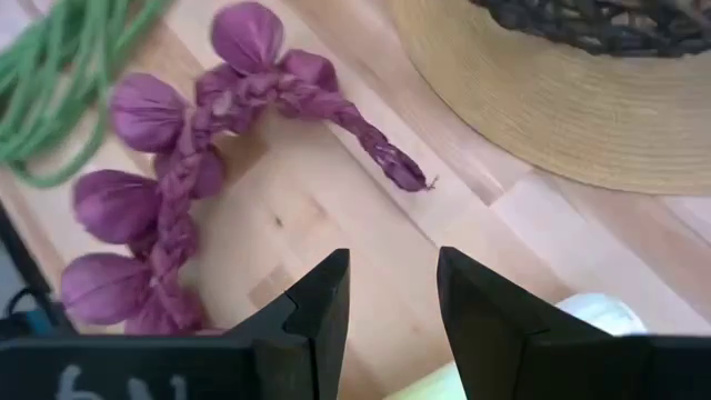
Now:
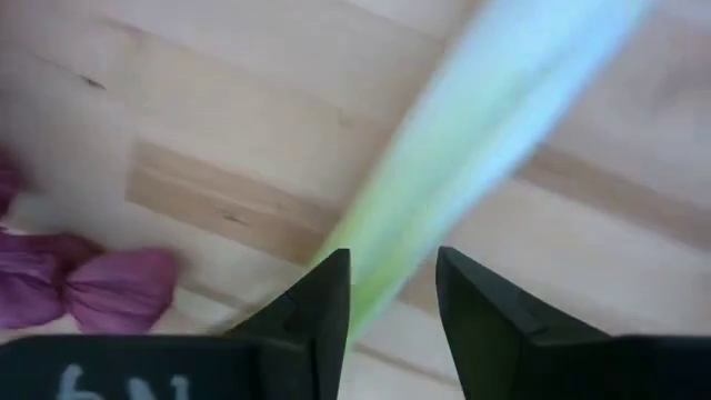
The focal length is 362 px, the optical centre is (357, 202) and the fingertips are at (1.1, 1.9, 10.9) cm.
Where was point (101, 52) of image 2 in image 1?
[296, 209]
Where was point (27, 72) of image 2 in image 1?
[253, 205]
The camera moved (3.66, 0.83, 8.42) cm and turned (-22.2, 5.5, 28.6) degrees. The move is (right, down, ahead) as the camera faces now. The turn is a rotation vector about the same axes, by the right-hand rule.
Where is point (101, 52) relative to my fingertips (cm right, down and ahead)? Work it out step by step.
Match in image 1: (296, 209)
Lens distortion: small
Without the rotation = (296, 209) rotated by (22.2, -5.5, -28.6) degrees = (232, 108)
Shift in x = 232 − 101 = 131 px
Pixels from centre = 232 − 357 = -125 px
Depth = (focal length × move right − pixels from centre × move ahead) / shift = (362 × 3.66 − (-125) × 8.42) / 131 = (1324.92 − (-1052.5)) / 131 = 2377.42 / 131 = 18.1 cm
Right of the camera ≈ -13.0 cm
Down from the camera ≈ -7.6 cm
From the fingertips = (right, down, depth) − fingertips = (-13.0, -7.6, 18.1) − (1.1, 1.9, 10.9) = (-14.1, -9.5, 7.2) cm
Between the fingers? no
